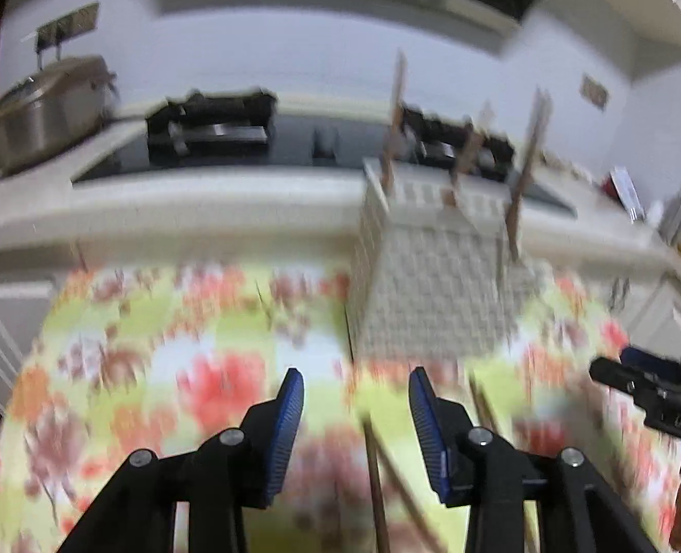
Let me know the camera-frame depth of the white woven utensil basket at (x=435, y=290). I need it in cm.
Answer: 21.5 centimetres, roughly.
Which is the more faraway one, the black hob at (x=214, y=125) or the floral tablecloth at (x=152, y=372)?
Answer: Looks like the black hob.
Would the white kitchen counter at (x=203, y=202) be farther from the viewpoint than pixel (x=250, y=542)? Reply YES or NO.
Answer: YES
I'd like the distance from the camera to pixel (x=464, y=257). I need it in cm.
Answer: 19.9 centimetres, roughly.
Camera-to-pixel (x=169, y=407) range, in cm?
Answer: Estimated at 20.6 centimetres.
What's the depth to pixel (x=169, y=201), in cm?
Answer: It's roughly 27.4 centimetres from the lens.
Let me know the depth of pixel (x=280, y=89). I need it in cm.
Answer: Depth: 73.0 centimetres.
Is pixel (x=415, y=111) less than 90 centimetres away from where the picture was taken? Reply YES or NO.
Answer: YES
